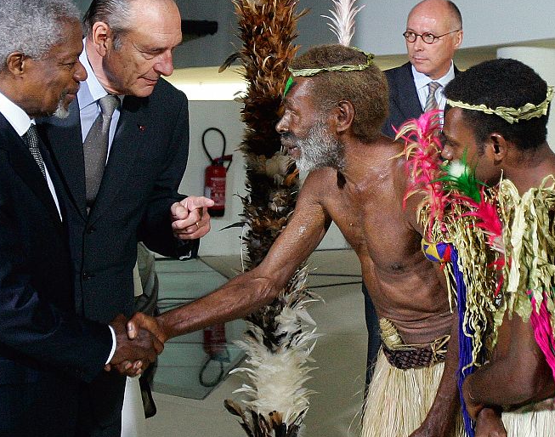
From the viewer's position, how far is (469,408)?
181 cm

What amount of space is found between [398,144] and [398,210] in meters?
0.19

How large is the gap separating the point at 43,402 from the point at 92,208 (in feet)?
1.81

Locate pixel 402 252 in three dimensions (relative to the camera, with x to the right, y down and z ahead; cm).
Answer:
(30, 8, 220)

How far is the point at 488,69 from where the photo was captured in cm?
176

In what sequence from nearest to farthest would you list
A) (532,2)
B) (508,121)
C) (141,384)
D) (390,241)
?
1. (508,121)
2. (390,241)
3. (141,384)
4. (532,2)

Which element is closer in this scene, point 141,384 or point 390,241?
point 390,241

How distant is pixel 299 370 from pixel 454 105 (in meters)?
1.43

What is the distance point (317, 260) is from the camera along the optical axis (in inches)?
396

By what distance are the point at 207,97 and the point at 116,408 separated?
9.23 meters

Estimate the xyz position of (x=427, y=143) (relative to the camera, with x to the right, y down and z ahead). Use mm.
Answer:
(323, -162, 1953)

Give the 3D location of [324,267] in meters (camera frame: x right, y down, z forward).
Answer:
(0.49, 0.51, 9.49)

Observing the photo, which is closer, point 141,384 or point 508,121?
point 508,121

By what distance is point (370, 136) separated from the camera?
2258 millimetres

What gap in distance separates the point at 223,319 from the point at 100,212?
1.46 feet

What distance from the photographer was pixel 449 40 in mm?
3626

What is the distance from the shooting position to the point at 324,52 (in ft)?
7.48

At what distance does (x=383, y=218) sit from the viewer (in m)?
2.23

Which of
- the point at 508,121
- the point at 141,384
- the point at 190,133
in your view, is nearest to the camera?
the point at 508,121

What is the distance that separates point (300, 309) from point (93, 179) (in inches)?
36.2

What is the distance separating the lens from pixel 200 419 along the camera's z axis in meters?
4.42

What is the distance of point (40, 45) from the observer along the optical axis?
1.81m

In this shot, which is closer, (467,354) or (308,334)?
(467,354)
